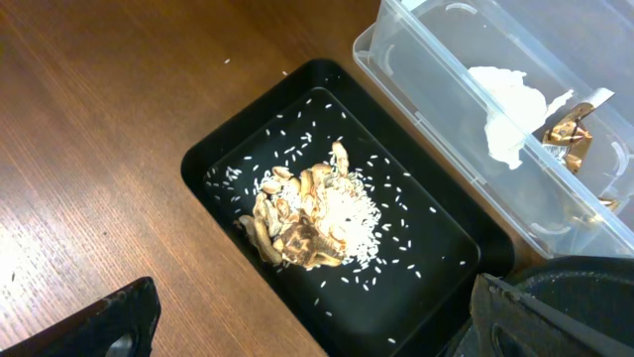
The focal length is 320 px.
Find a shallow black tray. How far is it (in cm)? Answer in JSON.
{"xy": [412, 307], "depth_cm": 30.6}
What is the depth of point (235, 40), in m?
0.371
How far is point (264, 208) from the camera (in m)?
0.317
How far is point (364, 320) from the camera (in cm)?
30.0
